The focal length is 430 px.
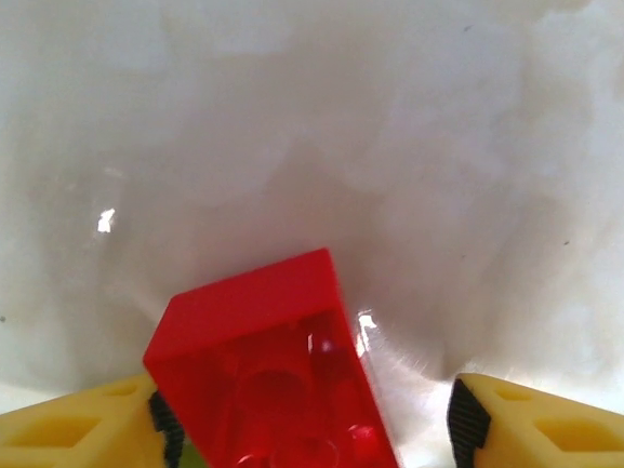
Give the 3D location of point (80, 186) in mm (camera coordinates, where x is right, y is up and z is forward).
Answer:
(-42, 9, 77)

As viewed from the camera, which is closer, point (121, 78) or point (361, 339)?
point (121, 78)

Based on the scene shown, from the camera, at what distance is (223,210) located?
0.080 m

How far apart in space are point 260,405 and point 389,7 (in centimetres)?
6.9

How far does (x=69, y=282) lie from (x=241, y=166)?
4.3cm

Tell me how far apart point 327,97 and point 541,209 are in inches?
1.87

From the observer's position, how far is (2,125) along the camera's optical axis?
0.238 feet

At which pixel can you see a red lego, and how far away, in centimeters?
(273,396), 7.1 centimeters

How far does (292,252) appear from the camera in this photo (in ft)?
0.277

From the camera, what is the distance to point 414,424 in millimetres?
104

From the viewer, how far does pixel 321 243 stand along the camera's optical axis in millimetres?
84

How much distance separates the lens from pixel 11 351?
0.297 feet

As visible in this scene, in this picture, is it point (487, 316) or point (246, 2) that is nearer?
point (246, 2)

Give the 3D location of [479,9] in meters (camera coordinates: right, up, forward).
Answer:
(0.027, 0.037, 0.069)

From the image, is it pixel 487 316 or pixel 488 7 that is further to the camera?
pixel 487 316

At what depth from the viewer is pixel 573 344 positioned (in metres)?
0.097

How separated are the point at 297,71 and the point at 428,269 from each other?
0.046 meters

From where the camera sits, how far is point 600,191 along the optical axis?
0.082m
